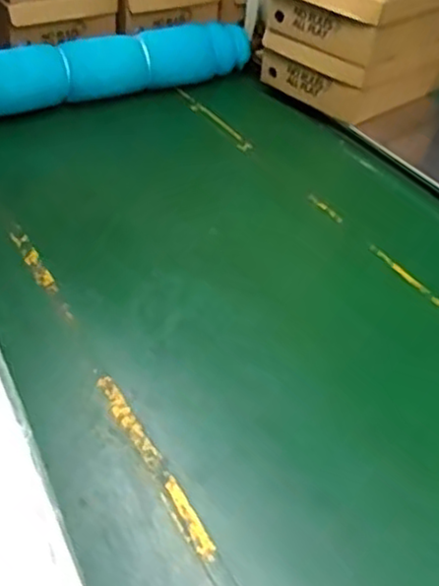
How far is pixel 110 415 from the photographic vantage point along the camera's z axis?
80.6cm

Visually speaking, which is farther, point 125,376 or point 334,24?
point 334,24

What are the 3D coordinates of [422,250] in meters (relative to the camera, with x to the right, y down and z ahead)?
(0.306, -0.065, 1.081)

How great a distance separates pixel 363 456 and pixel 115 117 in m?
0.821

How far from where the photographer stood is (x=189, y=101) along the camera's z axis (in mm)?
1378

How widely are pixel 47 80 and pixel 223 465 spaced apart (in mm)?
829

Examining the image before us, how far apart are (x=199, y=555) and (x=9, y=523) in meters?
0.192

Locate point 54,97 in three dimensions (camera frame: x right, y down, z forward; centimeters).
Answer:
(-30.8, -36.5, 130.0)

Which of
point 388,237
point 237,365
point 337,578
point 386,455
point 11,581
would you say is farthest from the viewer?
point 388,237

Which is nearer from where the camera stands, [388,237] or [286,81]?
[388,237]

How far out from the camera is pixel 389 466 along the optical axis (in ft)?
2.547

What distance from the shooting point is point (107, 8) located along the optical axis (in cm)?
146.4

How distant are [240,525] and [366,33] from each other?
0.863 metres

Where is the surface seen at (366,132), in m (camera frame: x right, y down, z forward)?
(0.278, -0.303, 1.328)

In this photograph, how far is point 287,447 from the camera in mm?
773

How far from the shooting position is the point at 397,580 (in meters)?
0.690

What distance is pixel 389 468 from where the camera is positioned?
77.3 centimetres

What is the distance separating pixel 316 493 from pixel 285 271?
364mm

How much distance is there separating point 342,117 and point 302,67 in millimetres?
134

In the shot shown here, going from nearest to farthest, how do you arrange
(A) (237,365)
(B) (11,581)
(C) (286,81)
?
(B) (11,581)
(A) (237,365)
(C) (286,81)

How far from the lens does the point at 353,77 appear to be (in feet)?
4.125

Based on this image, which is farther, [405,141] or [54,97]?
[405,141]

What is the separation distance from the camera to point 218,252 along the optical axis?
1.055 m
